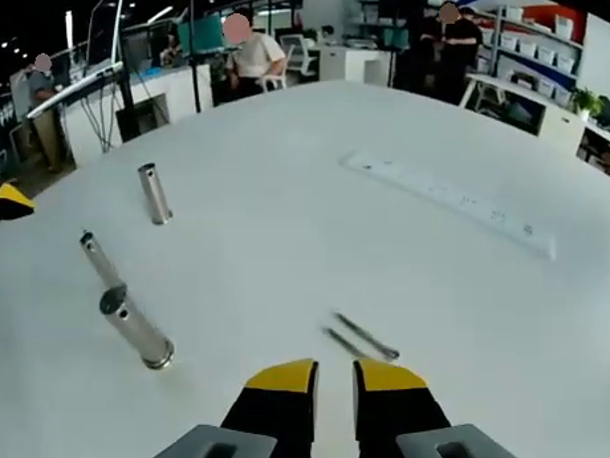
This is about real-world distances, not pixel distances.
Input: Can you estimate how far point (318, 51) is from point (493, 260)? No need to be exact. Say it as you would aloud.
Output: Three hundred sixty-five centimetres
Input: What is the distance between the camera and point (425, 302)? No need to be exact. Say it as you would aloud.
Output: Nineteen centimetres
Input: What's the distance to point (334, 234) from the camera position? No need to be exact. Say it as you would aloud.
Output: Twenty-six centimetres
Input: i need the depth for point (216, 169)
No need to be exact. Say it as you would aloud.
Output: Thirty-six centimetres
Input: depth of point (318, 51)
No need to be exact. Say it as you would aloud.
Output: Three hundred six centimetres
Input: Give me the range from the camera to point (177, 339). No need to be exact. Say it as you would aloud.
Output: Seventeen centimetres
Input: Which is the closer of the two, point (493, 260) or point (188, 382)?
Output: Point (188, 382)
